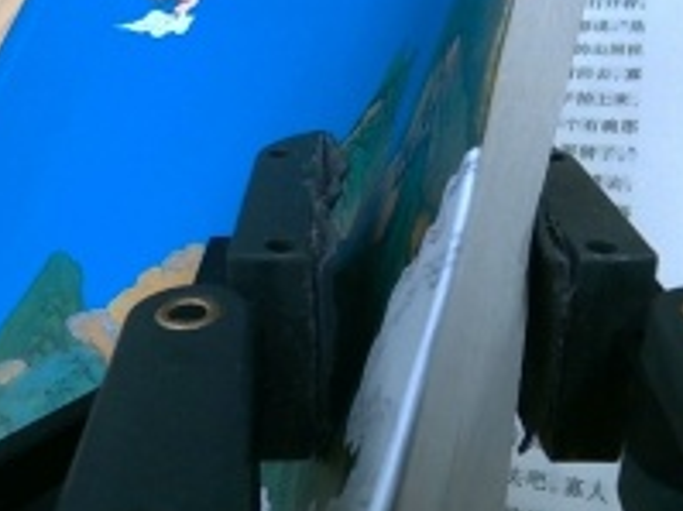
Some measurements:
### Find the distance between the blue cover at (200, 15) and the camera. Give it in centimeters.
17.7 centimetres.

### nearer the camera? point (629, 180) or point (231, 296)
Point (231, 296).

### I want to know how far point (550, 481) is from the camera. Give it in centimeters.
13.7 centimetres.

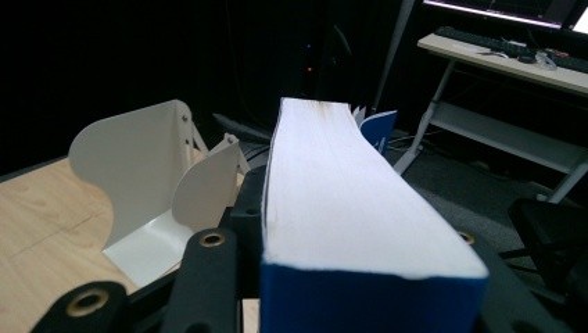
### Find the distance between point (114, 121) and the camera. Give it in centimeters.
32.8 centimetres.

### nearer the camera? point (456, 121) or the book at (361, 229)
The book at (361, 229).

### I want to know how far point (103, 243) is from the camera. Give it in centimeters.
39.8 centimetres.

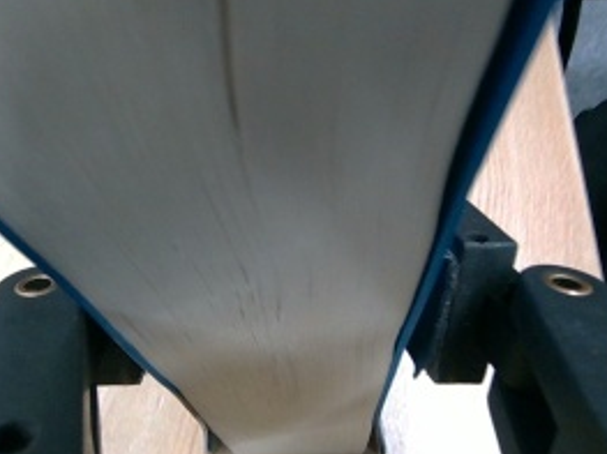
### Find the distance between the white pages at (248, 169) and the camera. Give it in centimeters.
4.6 centimetres.

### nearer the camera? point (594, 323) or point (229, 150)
Point (229, 150).

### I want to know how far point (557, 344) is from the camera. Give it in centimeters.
6.6 centimetres.

